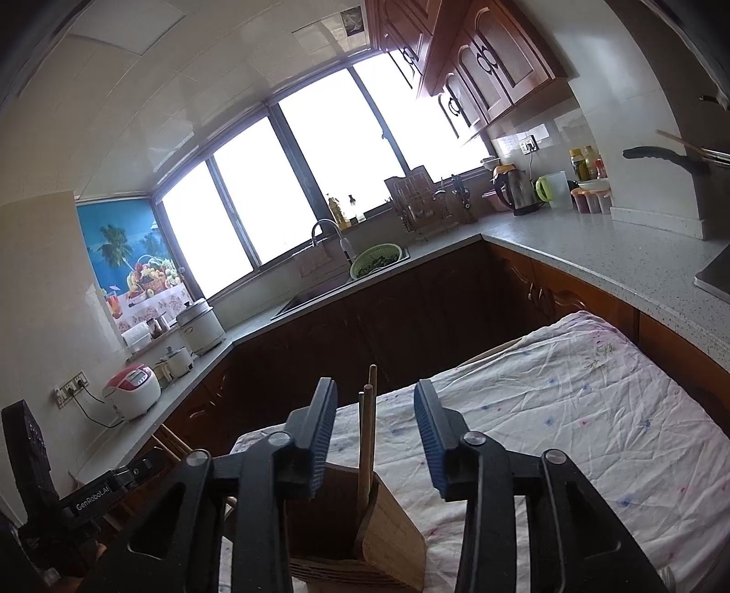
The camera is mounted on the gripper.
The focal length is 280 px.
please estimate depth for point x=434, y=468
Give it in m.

Estimated at 0.077 m.

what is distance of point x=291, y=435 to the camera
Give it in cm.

Roughly 7.7 cm from the viewpoint.

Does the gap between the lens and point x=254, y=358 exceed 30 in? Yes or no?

yes

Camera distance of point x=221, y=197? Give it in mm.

It's roughly 1911 mm from the lens.

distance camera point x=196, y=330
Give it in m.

The camera is 1.495 m from point x=196, y=330.

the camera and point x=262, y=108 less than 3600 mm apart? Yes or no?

yes

